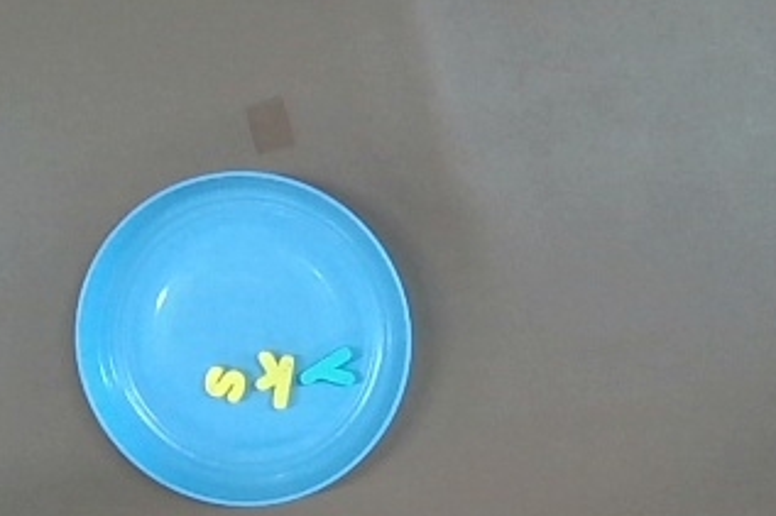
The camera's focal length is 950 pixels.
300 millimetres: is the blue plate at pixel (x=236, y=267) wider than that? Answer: no
